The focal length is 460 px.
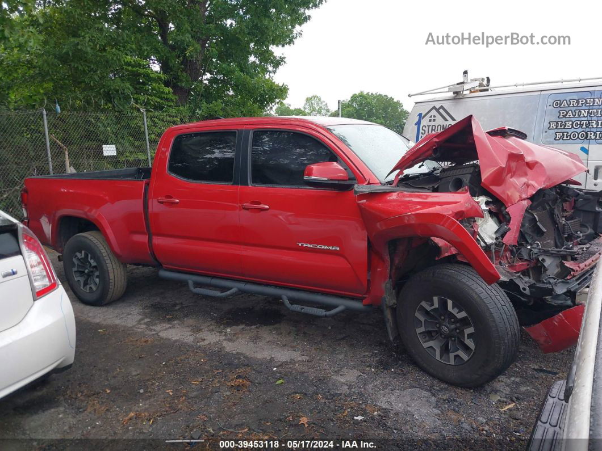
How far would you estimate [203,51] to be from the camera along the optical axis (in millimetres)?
14117

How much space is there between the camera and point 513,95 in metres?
6.79

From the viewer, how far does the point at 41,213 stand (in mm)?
5465

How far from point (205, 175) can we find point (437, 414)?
9.45 ft

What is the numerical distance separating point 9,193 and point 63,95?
3.42 m

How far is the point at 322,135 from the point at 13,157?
7861 mm

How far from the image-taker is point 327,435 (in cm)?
280

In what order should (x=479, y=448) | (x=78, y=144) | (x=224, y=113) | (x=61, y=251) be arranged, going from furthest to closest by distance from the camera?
(x=224, y=113)
(x=78, y=144)
(x=61, y=251)
(x=479, y=448)

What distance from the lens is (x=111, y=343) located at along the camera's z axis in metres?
4.22

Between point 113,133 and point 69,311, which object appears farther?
point 113,133

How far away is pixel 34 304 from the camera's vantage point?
2.93 m

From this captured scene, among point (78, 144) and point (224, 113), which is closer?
point (78, 144)

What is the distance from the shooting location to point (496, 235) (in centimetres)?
323

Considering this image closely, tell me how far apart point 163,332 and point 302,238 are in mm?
1714

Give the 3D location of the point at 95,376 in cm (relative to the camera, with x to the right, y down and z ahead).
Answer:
(-161, 119, 364)

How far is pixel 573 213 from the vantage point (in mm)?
4242

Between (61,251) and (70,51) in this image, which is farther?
(70,51)

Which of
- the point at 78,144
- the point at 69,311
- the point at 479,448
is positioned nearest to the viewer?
the point at 479,448

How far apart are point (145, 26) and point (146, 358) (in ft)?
39.3

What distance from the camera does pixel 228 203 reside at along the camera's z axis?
423cm

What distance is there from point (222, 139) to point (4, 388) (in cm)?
269

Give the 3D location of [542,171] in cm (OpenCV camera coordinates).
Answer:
(177, -39, 340)

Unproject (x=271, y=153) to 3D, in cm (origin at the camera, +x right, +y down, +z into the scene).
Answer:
(-26, -64, 412)
